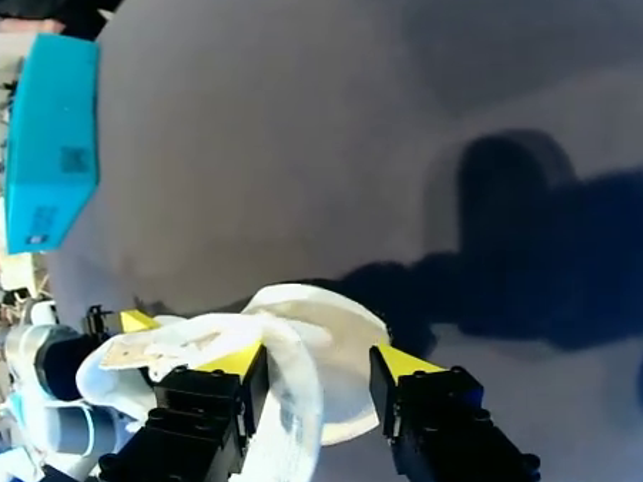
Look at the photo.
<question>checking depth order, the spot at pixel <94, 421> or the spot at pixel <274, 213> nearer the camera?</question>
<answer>The spot at pixel <274, 213>.</answer>
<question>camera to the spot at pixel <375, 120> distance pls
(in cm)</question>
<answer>Approx. 16.8 centimetres.</answer>
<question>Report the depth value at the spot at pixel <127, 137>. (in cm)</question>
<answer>Approx. 29.5 centimetres.</answer>
